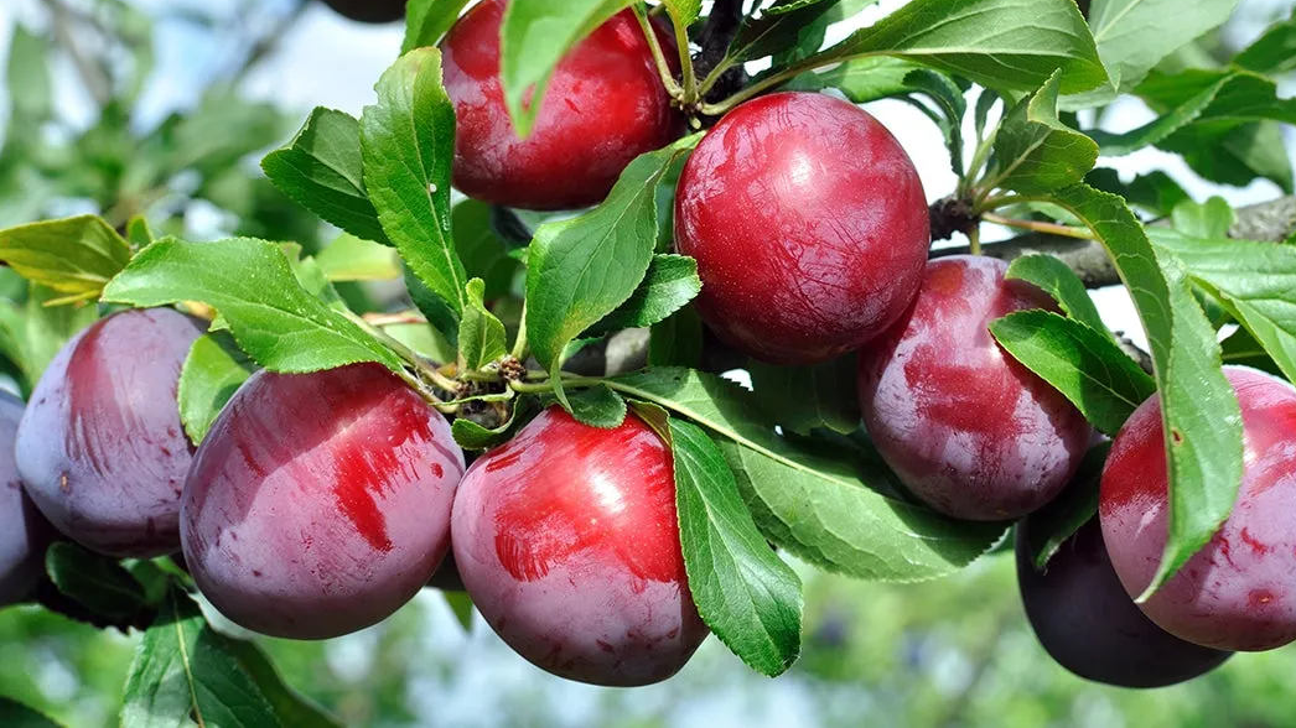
1. How far away from the viewer does the plum at pixel 1258,534 sit?
35.2 cm
2. How far does the camera sit from the green leaf at pixel 1175,375?
33.4 cm
